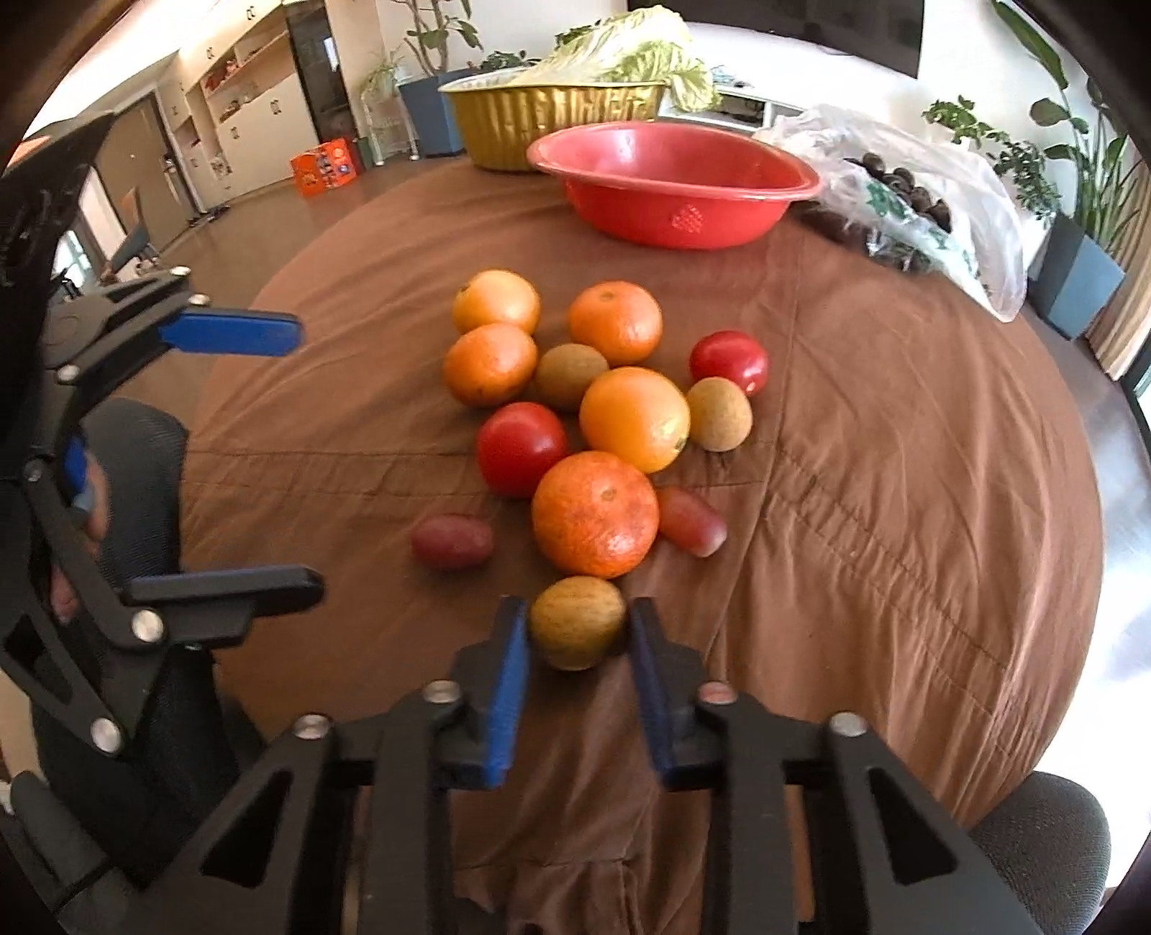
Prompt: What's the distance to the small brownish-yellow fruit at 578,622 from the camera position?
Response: 4.2 inches

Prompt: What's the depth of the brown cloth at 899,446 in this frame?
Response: 6.1 inches

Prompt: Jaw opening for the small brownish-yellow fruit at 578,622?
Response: 1.0 inches

